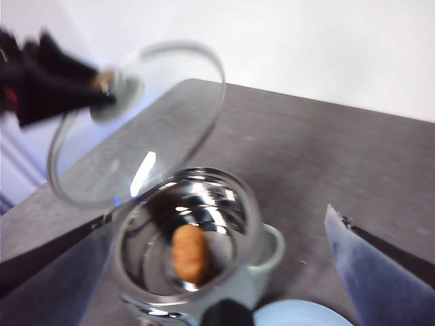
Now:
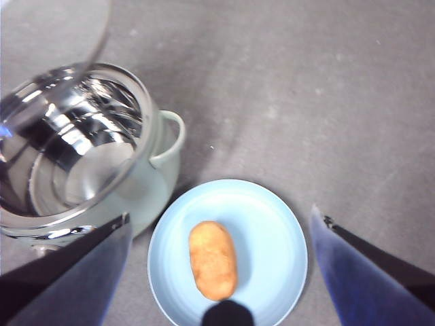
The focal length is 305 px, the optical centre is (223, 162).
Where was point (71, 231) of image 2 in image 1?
[170, 314]
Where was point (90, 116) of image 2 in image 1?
[204, 207]
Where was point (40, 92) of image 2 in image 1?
[174, 184]
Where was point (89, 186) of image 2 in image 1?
hidden
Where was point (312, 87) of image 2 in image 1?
[416, 224]
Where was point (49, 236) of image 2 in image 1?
[150, 312]
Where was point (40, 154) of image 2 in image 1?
[158, 233]
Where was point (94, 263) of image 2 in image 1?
on the gripper
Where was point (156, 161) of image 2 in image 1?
[253, 271]
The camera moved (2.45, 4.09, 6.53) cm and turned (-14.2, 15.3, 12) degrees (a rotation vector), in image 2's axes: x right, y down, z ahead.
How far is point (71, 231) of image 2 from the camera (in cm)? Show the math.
In image 1: (170, 314)
Lens distortion: small
With the camera's turn undone = (170, 314) rotated by (14.2, -15.3, -12) degrees = (115, 251)
Parallax in x = 115 − 71 = 44 px
Pixels from centre = 115 − 223 = -108 px
Depth = (focal length × move right − pixels from centre × move ahead) ÷ parallax = (305 × 2.45 − (-108) × 6.53) ÷ 44 = (747.25 − (-705.24)) ÷ 44 = 1452.49 ÷ 44 = 33.0 cm
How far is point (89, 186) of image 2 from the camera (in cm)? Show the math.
In image 1: hidden, so can't triangulate
Depth ≈ 48.3 cm
